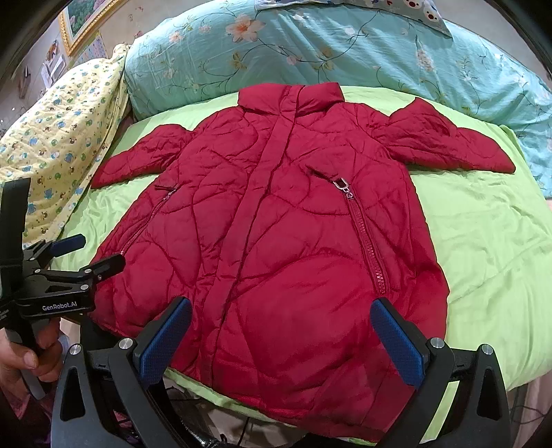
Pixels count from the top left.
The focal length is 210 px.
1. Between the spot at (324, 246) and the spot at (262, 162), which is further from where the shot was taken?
the spot at (262, 162)
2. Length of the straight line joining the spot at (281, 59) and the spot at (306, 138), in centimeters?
33.3cm
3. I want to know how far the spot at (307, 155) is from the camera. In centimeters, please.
34.3cm
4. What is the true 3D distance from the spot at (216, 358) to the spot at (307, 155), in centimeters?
32.8cm
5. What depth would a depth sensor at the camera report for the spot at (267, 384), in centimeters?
15.2cm
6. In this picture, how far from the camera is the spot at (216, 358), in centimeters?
18.8cm
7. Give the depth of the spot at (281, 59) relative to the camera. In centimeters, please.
46.0cm
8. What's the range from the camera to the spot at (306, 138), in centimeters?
38.8cm
